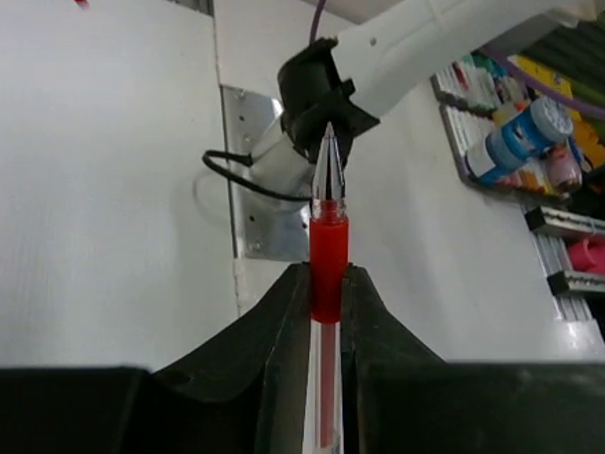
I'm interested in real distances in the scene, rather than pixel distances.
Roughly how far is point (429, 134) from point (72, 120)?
49.0 cm

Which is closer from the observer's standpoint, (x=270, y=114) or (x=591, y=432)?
(x=591, y=432)

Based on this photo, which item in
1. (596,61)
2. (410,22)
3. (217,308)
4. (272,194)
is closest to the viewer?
(410,22)

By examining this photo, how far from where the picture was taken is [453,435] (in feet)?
0.103

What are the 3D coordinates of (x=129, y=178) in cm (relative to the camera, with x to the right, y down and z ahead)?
(-15.3, -4.4, 49.1)

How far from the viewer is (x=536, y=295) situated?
75.1 centimetres

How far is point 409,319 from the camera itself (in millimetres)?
594

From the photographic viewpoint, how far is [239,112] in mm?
589

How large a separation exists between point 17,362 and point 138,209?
0.154 meters

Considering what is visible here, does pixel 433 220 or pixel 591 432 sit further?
pixel 433 220

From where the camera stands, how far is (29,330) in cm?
39.5

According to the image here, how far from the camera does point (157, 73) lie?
1.842 ft

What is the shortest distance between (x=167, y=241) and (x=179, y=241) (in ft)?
0.037

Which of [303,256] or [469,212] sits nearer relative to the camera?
[303,256]

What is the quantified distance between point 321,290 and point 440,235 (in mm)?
576

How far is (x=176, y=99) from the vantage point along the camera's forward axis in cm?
56.0

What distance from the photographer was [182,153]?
0.533 m

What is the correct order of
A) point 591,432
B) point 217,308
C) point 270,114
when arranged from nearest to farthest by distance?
1. point 591,432
2. point 217,308
3. point 270,114

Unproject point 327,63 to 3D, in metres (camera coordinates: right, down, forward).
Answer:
(0.021, -0.132, 0.433)

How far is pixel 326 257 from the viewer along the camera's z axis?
0.139m

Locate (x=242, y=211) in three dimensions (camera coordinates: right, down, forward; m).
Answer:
(-0.058, -0.016, 0.533)

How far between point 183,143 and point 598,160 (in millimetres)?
2970

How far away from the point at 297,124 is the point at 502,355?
0.403 m
